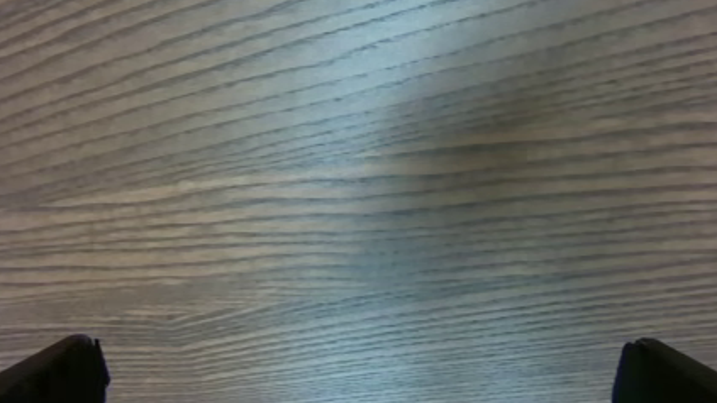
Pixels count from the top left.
Quick check: how far is pixel (482, 93) from pixel (536, 300) (mm)? A rough figure will do. Format: JSON

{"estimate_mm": 105}

depth of pixel (536, 300)
Measure in mm. A rough figure will do. Format: JSON

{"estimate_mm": 273}

Could you check if pixel (482, 93) is closer to the camera than 500 millimetres? Format: JSON

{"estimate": true}

Find the real distance, not the image one, between pixel (622, 12) and pixel (248, 185). Measure in mm. A rough figure will do. Format: JSON

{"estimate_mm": 191}

